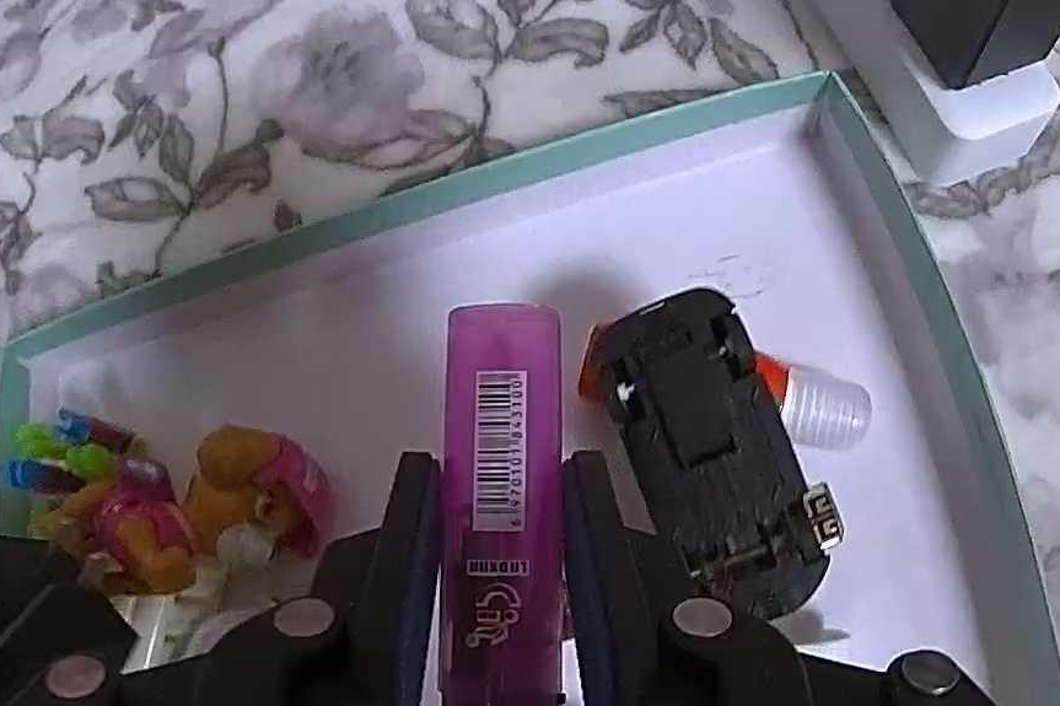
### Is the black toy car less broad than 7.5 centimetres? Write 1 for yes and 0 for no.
1

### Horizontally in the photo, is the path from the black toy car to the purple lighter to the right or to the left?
Left

